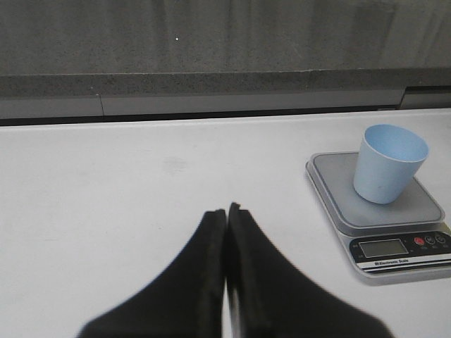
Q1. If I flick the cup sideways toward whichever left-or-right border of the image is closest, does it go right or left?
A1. Right.

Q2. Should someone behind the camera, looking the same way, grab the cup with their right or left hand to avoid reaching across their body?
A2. Right.

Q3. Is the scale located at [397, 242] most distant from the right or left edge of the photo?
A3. Left.

